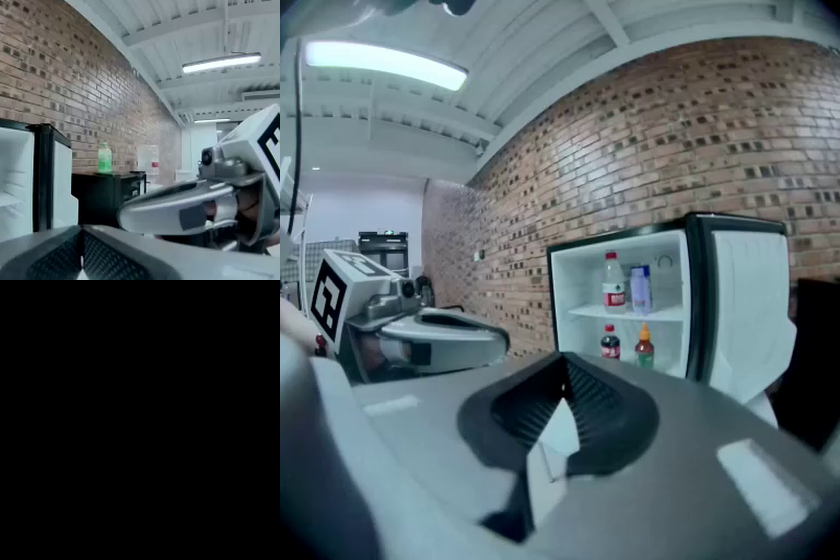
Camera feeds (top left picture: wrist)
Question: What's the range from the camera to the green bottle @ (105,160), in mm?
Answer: Maybe 1074 mm.

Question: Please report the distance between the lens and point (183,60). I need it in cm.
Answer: Estimated at 290.9 cm.

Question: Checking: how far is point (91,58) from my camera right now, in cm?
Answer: Approximately 128.5 cm.

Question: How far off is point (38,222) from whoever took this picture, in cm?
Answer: Approximately 31.3 cm.

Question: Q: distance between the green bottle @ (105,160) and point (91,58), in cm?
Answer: It's about 91.0 cm.

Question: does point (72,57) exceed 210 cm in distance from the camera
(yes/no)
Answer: no

